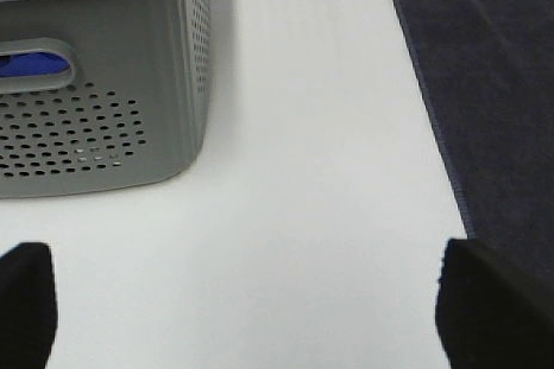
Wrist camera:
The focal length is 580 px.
Input: How far off are the gripper fingertips from the grey perforated basket seen at column 95, row 96?
[A] 413 mm [B] 678 mm [C] 251 mm
Output: C
